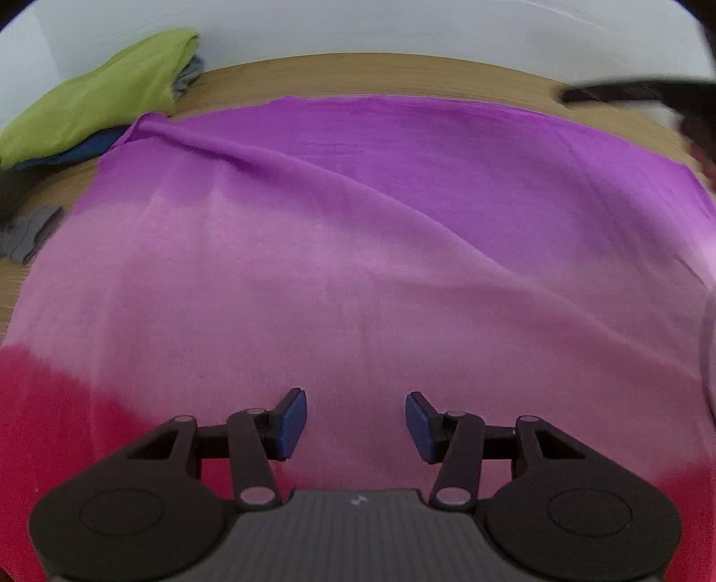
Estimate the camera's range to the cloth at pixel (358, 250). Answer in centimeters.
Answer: around 23.8 cm
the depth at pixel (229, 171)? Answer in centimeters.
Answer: around 29.8 cm
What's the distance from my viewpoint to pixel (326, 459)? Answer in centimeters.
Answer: around 16.9 cm
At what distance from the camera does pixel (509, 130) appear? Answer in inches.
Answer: around 12.7 in
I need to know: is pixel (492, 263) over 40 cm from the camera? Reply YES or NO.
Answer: NO
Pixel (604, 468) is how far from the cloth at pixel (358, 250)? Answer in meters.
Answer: around 0.207 m
